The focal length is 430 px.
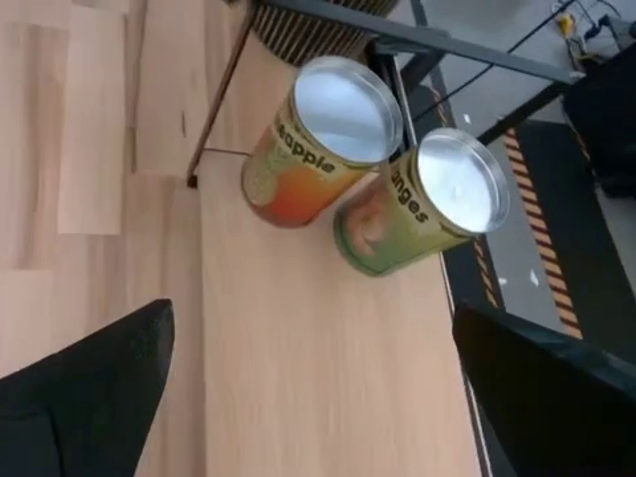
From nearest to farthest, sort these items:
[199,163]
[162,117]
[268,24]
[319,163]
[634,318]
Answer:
[319,163] < [199,163] < [162,117] < [268,24] < [634,318]

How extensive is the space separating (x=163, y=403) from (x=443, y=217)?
0.696 ft

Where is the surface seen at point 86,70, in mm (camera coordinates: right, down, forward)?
(-187, -136, 330)

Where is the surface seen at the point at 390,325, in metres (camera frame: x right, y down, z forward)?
(0.053, 0.064, 0.323)

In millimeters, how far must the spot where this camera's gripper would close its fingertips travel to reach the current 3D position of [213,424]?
176

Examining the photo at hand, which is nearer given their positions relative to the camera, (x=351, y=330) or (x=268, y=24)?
(x=351, y=330)

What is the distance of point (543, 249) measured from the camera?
1736 mm

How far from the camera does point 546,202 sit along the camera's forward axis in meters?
1.843

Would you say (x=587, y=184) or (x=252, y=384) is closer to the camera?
(x=252, y=384)

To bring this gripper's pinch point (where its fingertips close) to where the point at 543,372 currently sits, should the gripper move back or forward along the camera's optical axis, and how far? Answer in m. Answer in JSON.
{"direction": "back", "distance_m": 0.030}

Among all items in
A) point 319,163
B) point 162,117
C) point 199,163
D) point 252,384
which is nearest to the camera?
point 319,163

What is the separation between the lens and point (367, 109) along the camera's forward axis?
0.250m

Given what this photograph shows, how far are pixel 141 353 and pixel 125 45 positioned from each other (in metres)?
0.355

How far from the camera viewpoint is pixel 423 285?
0.349 m

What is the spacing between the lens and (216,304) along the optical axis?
10.66 inches

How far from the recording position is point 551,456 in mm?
78

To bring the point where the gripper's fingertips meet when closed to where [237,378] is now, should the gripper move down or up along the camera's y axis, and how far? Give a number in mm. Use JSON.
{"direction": "down", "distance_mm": 67}

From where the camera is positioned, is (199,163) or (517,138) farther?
(517,138)

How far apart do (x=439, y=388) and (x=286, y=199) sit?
0.182 meters

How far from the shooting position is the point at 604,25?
2393 millimetres

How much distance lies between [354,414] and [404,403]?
42 mm

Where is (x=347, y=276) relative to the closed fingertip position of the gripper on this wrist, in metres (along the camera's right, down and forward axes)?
(0.020, 0.009, 0.211)

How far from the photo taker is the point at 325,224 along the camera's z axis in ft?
1.072

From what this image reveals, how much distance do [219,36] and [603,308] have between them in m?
1.893

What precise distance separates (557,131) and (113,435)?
2343 millimetres

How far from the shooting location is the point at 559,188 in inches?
75.30

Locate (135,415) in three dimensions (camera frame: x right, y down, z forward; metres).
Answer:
(-0.036, 0.035, 0.080)
